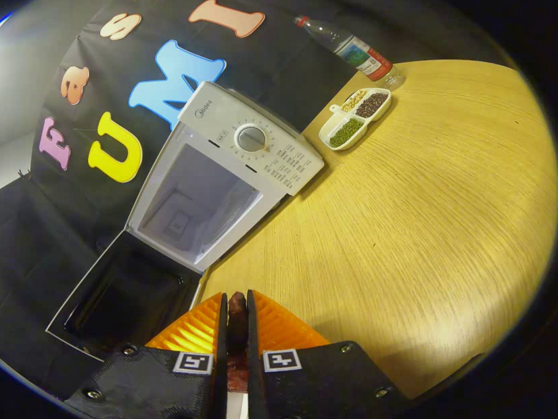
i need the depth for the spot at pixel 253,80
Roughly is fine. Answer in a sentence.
As far as I can tell, the spot at pixel 253,80 is 24 inches from the camera.
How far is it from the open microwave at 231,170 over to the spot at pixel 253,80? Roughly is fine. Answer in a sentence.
Measured point to point, the open microwave at 231,170 and the spot at pixel 253,80 are 20 inches apart.
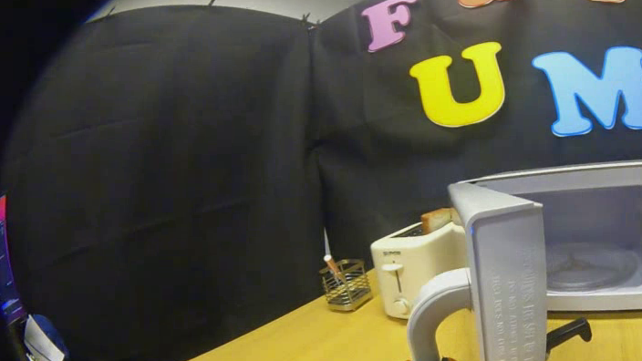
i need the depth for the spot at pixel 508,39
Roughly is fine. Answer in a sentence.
As far as I can tell, the spot at pixel 508,39 is 27 inches from the camera.
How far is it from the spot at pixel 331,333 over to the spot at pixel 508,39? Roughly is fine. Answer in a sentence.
Measured point to point, the spot at pixel 331,333 and the spot at pixel 508,39 are 39 inches apart.
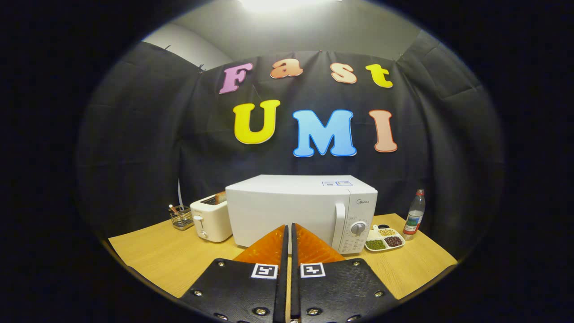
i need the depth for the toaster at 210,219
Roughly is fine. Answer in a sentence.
As far as I can tell, the toaster at 210,219 is 15 inches from the camera.
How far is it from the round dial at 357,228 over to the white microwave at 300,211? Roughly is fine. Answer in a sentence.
Measured point to point, the round dial at 357,228 and the white microwave at 300,211 are 6 inches apart.
